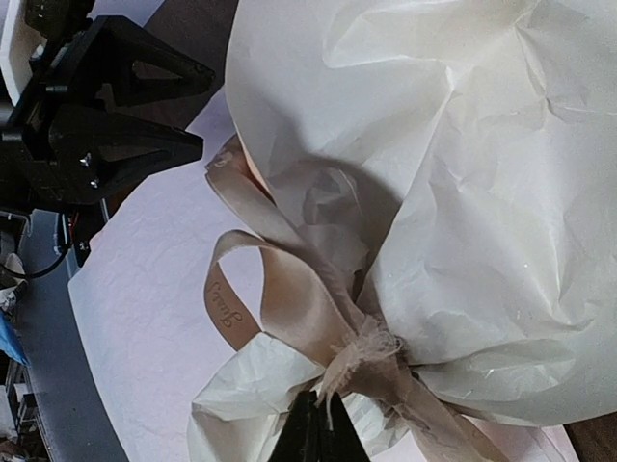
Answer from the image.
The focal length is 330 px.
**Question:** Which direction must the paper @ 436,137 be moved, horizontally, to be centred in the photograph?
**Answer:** left

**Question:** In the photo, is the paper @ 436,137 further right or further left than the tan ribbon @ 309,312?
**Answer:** right

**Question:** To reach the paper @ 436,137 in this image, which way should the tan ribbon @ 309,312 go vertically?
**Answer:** up

